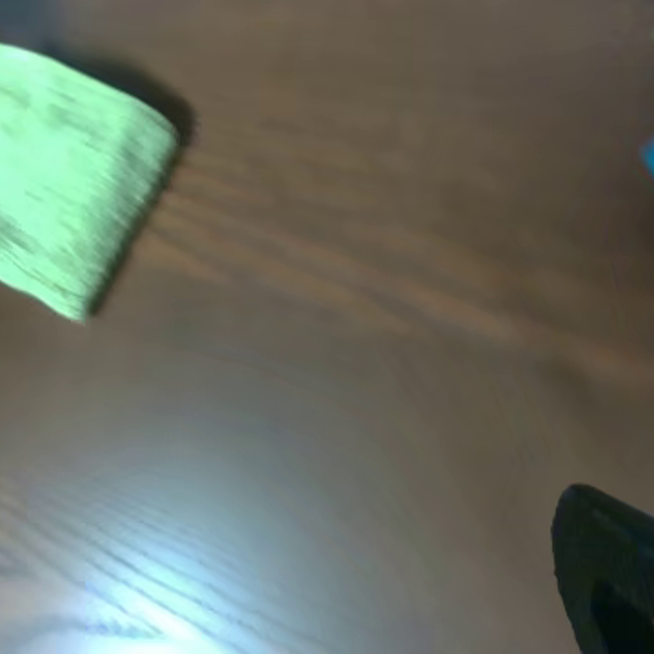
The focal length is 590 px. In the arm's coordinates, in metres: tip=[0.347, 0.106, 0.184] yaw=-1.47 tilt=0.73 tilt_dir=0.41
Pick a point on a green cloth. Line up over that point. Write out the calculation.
Green cloth: pixel (24, 180)
Where the gripper would land: (364, 500)
Offset right in the image ≈ -0.179 m
Offset up in the image ≈ 0.171 m
Image right, in the arm's axes = (cos(yaw), sin(yaw)) = (cos(-1.47), sin(-1.47)) = (0.101, -0.995)
Image up, in the arm's axes = (-sin(yaw), cos(yaw)) = (0.995, 0.101)
Move = offset right * image right + offset up * image up = -0.179 * (0.101, -0.995) + 0.171 * (0.995, 0.101) = (0.152, 0.195) m
Goal = tip + move = (0.347, 0.106) + (0.152, 0.195) = (0.499, 0.301) m
Length of the move = sqrt(0.152^2 + 0.195^2) = 0.247 m
Already lined up (within 0.02 m)? 0.247 >= 0.02, so no
